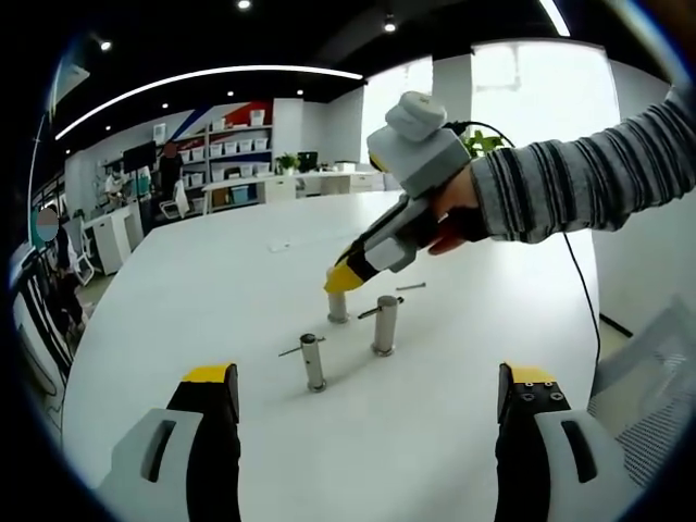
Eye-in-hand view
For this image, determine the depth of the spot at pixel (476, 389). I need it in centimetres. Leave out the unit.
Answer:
18.0
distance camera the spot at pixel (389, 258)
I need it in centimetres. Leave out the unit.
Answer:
18.8
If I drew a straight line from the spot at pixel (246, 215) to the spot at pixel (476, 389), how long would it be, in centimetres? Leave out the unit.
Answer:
87.0
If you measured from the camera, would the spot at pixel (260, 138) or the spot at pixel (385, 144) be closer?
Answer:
spot at pixel (385, 144)
